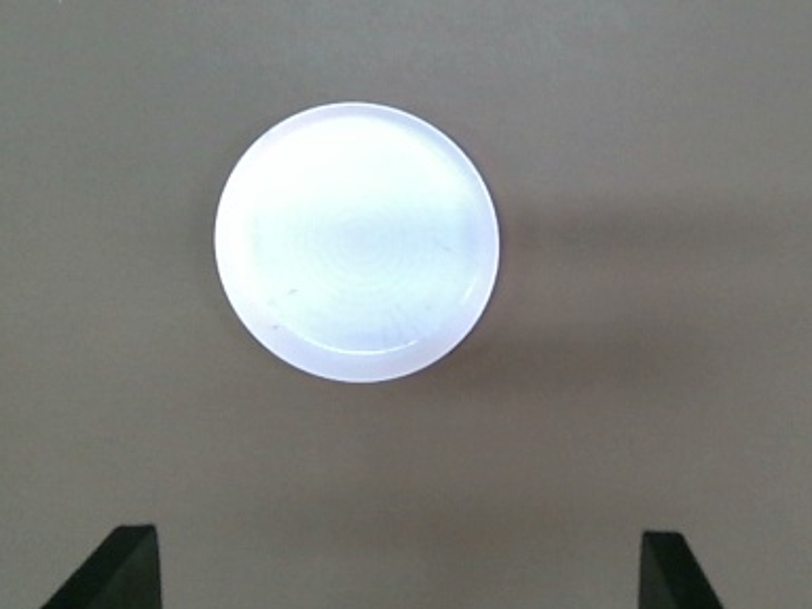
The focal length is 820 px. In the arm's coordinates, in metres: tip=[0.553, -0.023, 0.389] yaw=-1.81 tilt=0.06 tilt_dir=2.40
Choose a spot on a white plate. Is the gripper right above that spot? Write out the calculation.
White plate: pixel (356, 240)
Going straight down, the gripper lands at: (457, 243)
Offset right in the image: about -0.068 m
Offset up in the image: about 0.003 m
Image right, in the arm's axes = (cos(yaw), sin(yaw)) = (cos(-1.81), sin(-1.81)) = (-0.237, -0.972)
Image up, in the arm's axes = (-sin(yaw), cos(yaw)) = (0.972, -0.237)
Move = offset right * image right + offset up * image up = -0.068 * (-0.237, -0.972) + 0.003 * (0.972, -0.237) = (0.019, 0.065) m
Goal = tip + move = (0.553, -0.023) + (0.019, 0.065) = (0.572, 0.042) m
Distance to move = sqrt(0.019^2 + 0.065^2) = 0.068 m
Lined up (within 0.02 m)? 0.068 >= 0.02, so no
